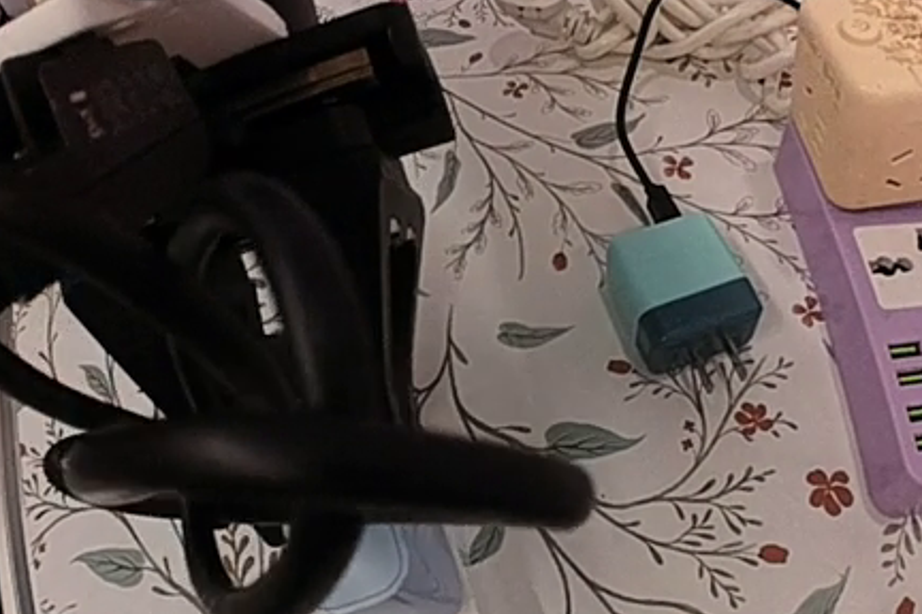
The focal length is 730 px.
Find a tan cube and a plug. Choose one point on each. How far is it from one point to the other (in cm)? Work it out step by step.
Tan cube: pixel (893, 82), depth ≈ 18.0 cm
Plug: pixel (684, 305), depth ≈ 22.7 cm
Difference across the image ≈ 8.6 cm
Depth difference = 22.7 - 18.0 = 4.7 cm
Straight-line distance = sqrt(difference across the image^2 + depth difference^2) = sqrt(8.6^2 + 4.7^2) = 9.8 cm
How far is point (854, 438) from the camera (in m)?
0.221
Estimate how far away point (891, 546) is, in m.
0.201
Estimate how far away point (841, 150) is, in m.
0.207
